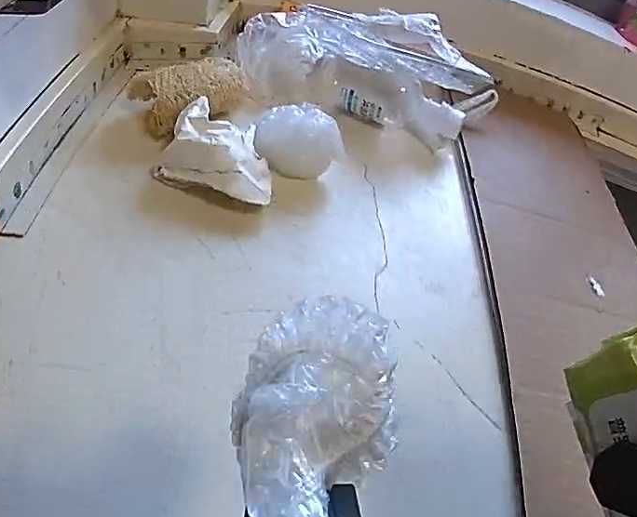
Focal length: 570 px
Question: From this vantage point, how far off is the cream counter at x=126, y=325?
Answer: It's 29.6 cm away.

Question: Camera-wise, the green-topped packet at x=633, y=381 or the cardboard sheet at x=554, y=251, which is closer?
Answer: The green-topped packet is nearer the lens.

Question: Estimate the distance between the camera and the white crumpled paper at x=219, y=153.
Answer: It's roughly 36.4 cm from the lens.

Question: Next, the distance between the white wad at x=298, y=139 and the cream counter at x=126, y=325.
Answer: About 18.2 cm, straight-line.

